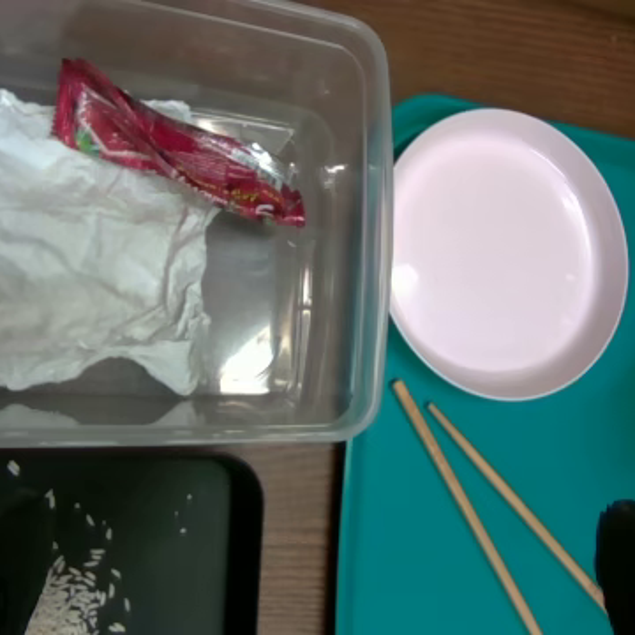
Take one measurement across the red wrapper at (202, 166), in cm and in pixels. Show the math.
True size ≈ 13.2 cm
Endpoints: (58, 94), (304, 217)
Size in the image = √((304 - 58)² + (217 - 94)²) = 275 px
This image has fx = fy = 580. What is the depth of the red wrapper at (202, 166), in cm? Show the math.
Distance from the camera = focal length × true size / size in the image = 580 × 13.2 / 275 = 27.8 cm
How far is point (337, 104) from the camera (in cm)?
28.9
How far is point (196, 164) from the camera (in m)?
0.297
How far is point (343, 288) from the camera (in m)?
0.343
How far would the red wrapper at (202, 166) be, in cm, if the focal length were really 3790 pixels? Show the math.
Distance from the camera = focal length × true size / size in the image = 3790 × 13.2 / 275 = 181.9 cm
